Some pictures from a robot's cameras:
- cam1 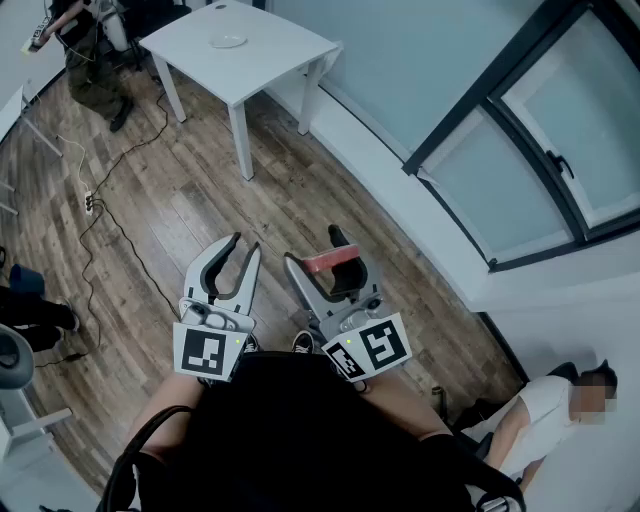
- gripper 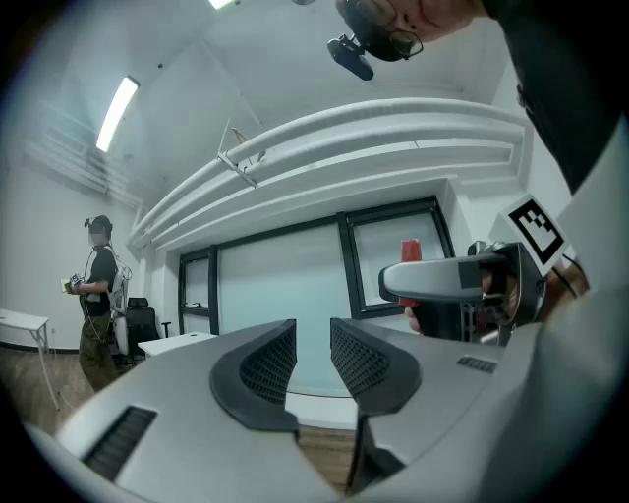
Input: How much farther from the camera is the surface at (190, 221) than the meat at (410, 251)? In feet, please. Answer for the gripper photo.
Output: Estimated 4.6 ft.
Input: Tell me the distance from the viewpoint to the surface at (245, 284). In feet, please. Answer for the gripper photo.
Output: I'd say 5.3 ft.
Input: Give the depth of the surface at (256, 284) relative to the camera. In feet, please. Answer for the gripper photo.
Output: The camera is 5.1 ft from the surface at (256, 284).
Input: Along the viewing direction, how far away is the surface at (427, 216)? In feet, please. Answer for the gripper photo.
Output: Maybe 3.9 ft.
